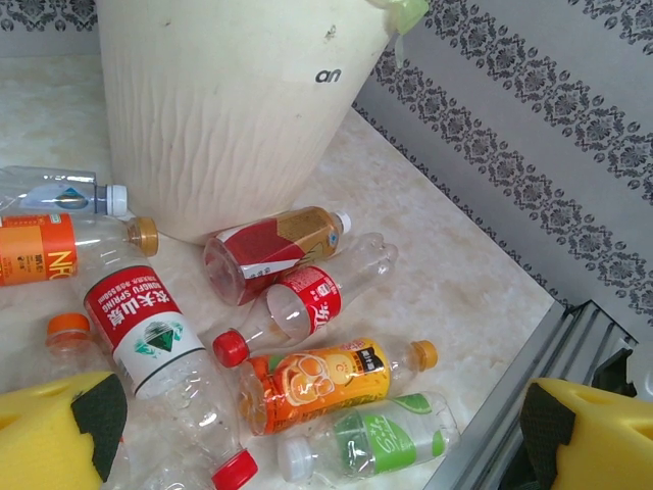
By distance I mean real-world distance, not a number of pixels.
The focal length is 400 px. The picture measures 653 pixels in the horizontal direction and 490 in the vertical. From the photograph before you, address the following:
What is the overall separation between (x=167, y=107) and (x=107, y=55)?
0.07m

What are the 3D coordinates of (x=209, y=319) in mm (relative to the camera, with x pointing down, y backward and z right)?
(70, -400, -110)

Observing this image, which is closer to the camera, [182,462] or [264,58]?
[264,58]

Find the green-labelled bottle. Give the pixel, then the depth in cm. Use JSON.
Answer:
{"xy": [378, 444], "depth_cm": 32.2}

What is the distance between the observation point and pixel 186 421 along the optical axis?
0.29 meters

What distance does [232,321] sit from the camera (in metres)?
0.41

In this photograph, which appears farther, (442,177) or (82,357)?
(442,177)

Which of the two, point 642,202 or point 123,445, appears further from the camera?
point 642,202

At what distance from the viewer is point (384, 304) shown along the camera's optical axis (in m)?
0.50

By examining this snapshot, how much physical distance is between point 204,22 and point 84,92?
0.37 metres

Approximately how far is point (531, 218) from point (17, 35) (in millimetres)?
805

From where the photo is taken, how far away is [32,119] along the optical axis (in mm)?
468

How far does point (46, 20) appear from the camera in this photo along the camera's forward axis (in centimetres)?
51.6

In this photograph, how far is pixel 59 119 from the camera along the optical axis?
0.48 m

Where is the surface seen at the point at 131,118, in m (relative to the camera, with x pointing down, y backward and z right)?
(-0.110, -0.340, -0.161)

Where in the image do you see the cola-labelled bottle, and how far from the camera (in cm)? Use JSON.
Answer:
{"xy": [306, 306], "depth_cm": 37.7}

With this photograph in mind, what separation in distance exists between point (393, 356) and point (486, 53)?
539mm

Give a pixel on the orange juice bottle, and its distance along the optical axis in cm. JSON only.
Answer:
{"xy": [316, 383], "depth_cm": 33.3}

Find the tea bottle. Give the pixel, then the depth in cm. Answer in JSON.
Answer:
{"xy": [270, 250], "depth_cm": 39.6}

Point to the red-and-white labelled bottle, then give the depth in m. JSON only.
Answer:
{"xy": [143, 332], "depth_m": 0.304}

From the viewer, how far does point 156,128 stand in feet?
1.08

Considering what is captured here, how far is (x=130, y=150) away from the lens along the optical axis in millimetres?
372
